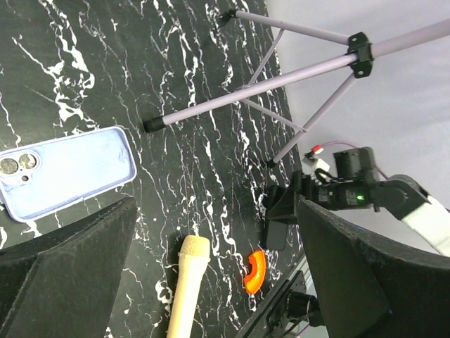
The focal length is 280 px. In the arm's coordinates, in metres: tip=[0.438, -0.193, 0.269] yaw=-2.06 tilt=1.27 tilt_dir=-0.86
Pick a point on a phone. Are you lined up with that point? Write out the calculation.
Phone: pixel (47, 176)
Where the gripper would land if lowered straight down: (49, 218)
Error right in the image ≈ -0.010 m
Error up in the image ≈ 0.044 m
Image right, in the arm's axes = (cos(yaw), sin(yaw)) = (cos(-2.06), sin(-2.06)) = (-0.470, -0.883)
Image up, in the arm's axes = (-sin(yaw), cos(yaw)) = (0.883, -0.470)
Move = error right * image right + error up * image up = -0.010 * (-0.470, -0.883) + 0.044 * (0.883, -0.470) = (0.044, -0.012) m
Target = tip + move = (0.438, -0.193) + (0.044, -0.012) = (0.482, -0.205) m
Distance to move = sqrt(0.044^2 + (-0.012)^2) = 0.046 m
Lined up (within 0.02 m)? 0.046 >= 0.02, so no
